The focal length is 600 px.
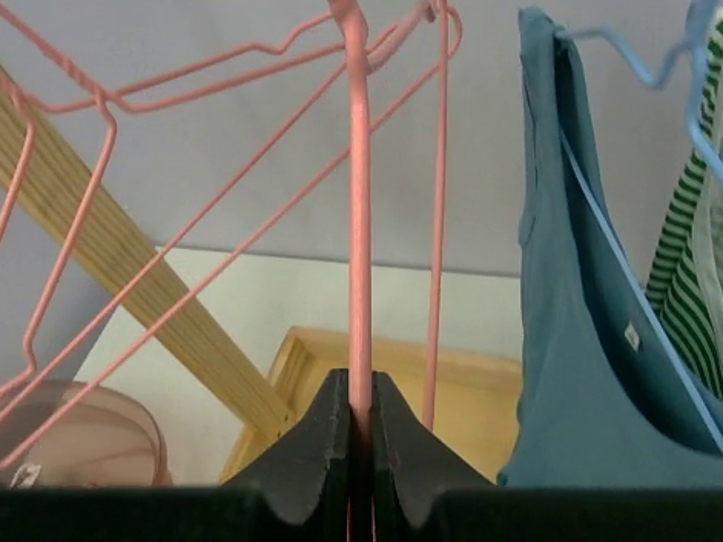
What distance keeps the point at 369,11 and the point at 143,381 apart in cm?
54.9

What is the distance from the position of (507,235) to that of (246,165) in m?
0.319

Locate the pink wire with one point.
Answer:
(359, 163)

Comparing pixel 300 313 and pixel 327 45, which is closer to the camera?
pixel 327 45

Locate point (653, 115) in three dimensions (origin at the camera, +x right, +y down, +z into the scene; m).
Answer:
(0.247, -0.131, 0.513)

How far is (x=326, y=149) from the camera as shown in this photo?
26.45 inches

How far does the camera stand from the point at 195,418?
741 mm

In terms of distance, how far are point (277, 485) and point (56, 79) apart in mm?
769

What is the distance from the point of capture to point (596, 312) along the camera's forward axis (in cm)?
33.8

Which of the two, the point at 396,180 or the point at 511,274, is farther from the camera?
the point at 511,274

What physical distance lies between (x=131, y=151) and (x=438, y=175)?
40.9 centimetres

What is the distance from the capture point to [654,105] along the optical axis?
1.655ft

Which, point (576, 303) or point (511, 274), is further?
point (511, 274)

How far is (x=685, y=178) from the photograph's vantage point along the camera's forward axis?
0.352 metres

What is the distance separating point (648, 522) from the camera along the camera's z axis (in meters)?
0.032

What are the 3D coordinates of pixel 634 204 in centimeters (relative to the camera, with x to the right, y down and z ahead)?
(27.1, -6.5, 59.7)

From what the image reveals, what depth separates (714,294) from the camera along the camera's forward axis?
1.097 feet

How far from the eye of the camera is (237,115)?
671 millimetres
